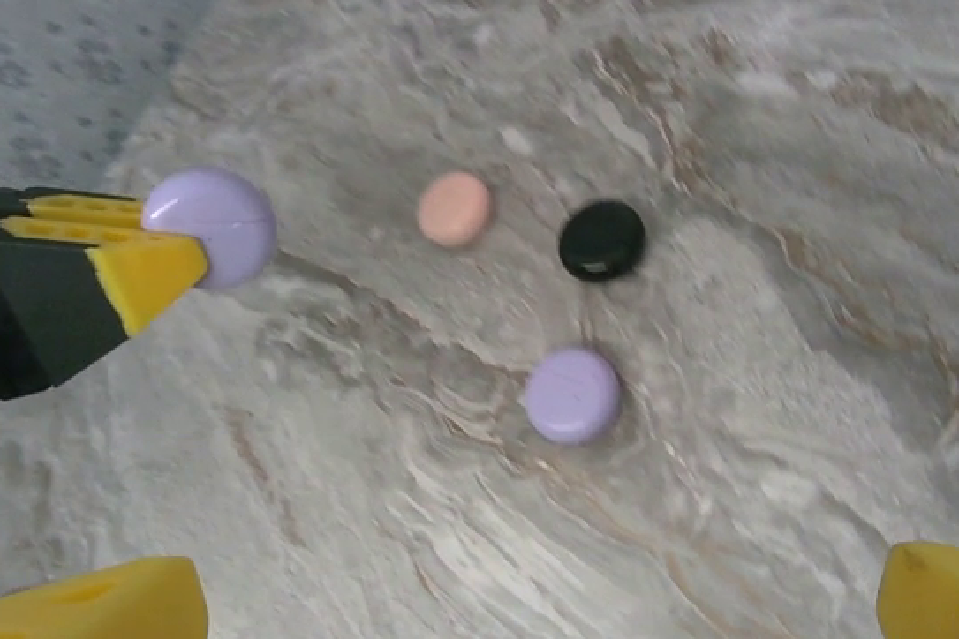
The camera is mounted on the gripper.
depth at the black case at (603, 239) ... 373mm
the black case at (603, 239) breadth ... 48mm
